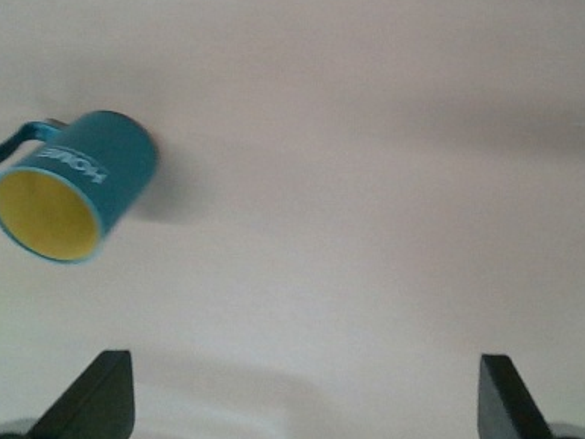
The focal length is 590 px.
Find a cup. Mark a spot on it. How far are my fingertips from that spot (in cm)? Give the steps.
Where the fingertips would meet: pixel (313, 366), depth ≈ 16.4 cm
Cup: pixel (63, 196), depth ≈ 40.4 cm
Forward = object depth - fingertip depth = 40.4 - 16.4 = 24.0 cm
Right of the fingertips ≈ -18.9 cm
Down from the fingertips ≈ -2.9 cm
Straight-line distance = √(forward² + right² + down²) = √(24.0² + (-18.9)² + (-2.9)²) = 30.7 cm
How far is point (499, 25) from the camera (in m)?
0.386
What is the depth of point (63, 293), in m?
0.575
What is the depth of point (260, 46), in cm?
41.9
